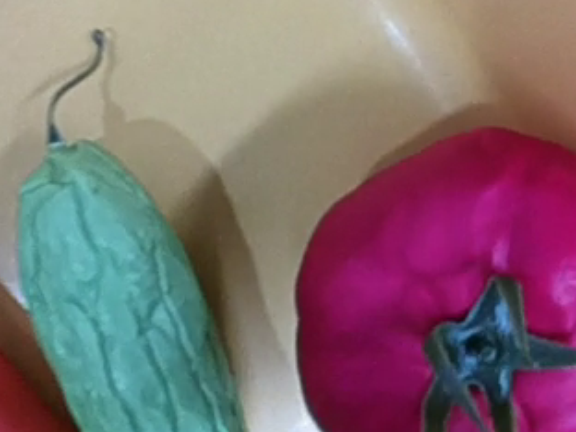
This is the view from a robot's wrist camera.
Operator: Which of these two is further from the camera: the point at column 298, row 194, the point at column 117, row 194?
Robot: The point at column 298, row 194
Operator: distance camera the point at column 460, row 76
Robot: Approx. 15.6 centimetres
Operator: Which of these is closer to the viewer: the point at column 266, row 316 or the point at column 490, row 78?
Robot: The point at column 490, row 78
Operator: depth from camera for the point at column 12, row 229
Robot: Approx. 16.6 centimetres
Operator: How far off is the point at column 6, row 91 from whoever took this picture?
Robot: Approx. 16.1 centimetres
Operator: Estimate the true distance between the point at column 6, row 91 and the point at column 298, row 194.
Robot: Approx. 8.6 centimetres
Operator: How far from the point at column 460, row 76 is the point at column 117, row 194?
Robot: Approx. 9.0 centimetres
